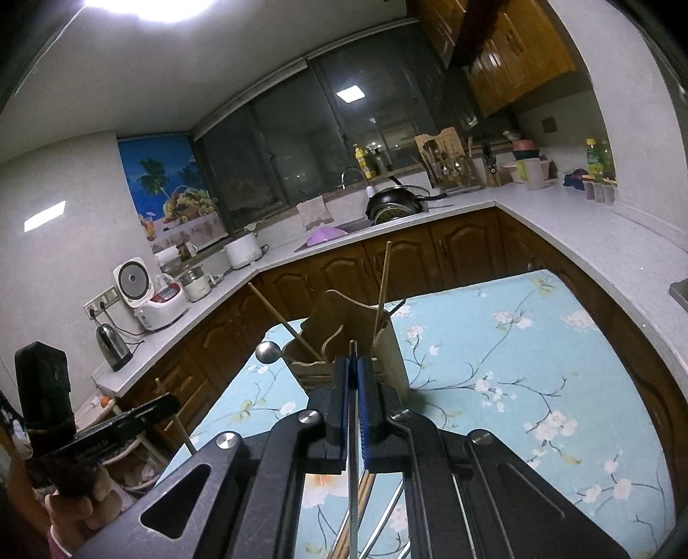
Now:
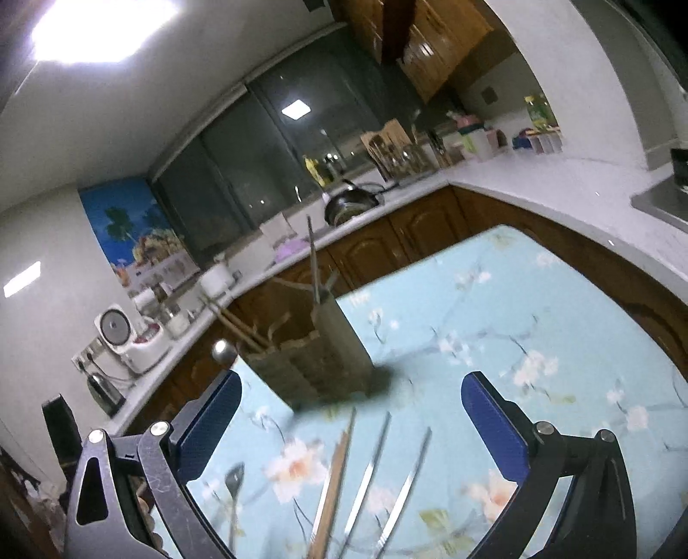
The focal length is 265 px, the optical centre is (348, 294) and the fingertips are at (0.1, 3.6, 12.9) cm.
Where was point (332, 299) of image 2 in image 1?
[389, 323]
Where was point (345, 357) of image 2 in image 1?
[392, 380]
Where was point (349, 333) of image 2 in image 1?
[397, 357]
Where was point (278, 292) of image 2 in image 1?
[336, 303]
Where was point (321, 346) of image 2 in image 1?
[374, 369]
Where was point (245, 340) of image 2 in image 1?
[293, 346]
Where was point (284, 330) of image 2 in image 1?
[335, 342]
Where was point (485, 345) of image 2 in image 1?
[517, 394]
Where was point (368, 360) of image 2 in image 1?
[407, 383]
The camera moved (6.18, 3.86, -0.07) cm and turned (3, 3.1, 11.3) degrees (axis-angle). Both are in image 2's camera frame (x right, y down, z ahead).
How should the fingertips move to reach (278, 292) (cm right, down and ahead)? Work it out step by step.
Match in image 1: (336, 303)
Lens distortion: small
Corrected for the turn = (336, 303) rotated by (-3, -3.1, -11.3) degrees = (325, 321)
Disparity in x = 325 − 278 = 47 px
Pixels from centre = 325 − 348 = -23 px
Depth = (focal length × move right − pixels from centre × move ahead) / disparity = (265 × 6.18 − (-23) × (-0.07)) / 47 = (1637.7 − 1.61) / 47 = 1636.09 / 47 = 34.8 cm
Right of the camera ≈ -9.4 cm
Down from the camera ≈ -0.3 cm
Offset = (right, down, depth) − fingertips = (-9.4, -0.3, 34.8) − (0.1, 3.6, 12.9) = (-9.5, -3.9, 21.9) cm
Between the fingers? no
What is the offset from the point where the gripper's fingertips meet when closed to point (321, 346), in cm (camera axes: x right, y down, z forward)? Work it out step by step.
Match in image 1: (374, 369)
Lens distortion: small
Corrected for the turn = (374, 369) rotated by (-3, -3.1, -11.3) degrees = (376, 378)
Disparity in x = 376 − 321 = 55 px
Pixels from centre = 376 − 348 = 28 px
Depth = (focal length × move right − pixels from centre × move ahead) / disparity = (265 × 6.18 − 28 × (-0.07)) / 55 = (1637.7 − (-1.96)) / 55 = 1639.66 / 55 = 29.8 cm
Right of the camera = (x − centre x) × depth / focal length = (321 − 348) × 29.8 / 265 = -3.0 cm
Down from the camera = (y − centre y) × depth / focal length = (346 − 294) × 29.8 / 265 = 5.8 cm
Offset = (right, down, depth) − fingertips = (-3.0, 5.8, 29.8) − (0.1, 3.6, 12.9) = (-3.1, 2.2, 16.9) cm
Between the fingers? no
